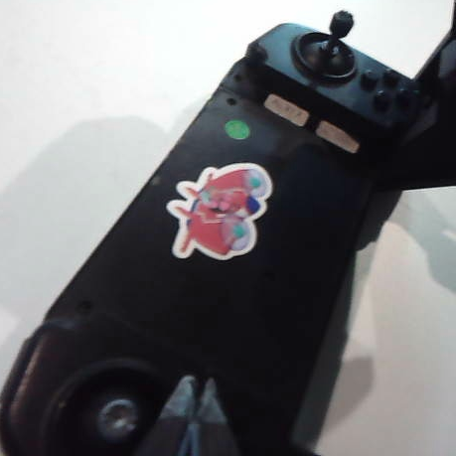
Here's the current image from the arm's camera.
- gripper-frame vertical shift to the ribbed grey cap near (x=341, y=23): 6 centimetres up
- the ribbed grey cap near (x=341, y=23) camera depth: 19 centimetres
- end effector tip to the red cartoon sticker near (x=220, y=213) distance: 8 centimetres
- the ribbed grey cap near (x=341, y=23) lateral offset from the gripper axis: 5 centimetres to the right
